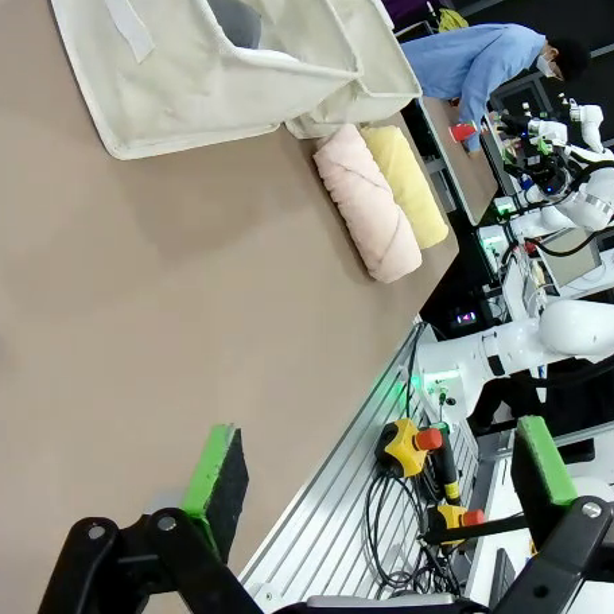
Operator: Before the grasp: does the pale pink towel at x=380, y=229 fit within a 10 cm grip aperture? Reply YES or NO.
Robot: YES
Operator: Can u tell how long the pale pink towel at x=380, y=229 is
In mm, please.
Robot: Roughly 207 mm at its longest.
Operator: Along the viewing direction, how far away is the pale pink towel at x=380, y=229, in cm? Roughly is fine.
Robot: Roughly 63 cm from the viewpoint.
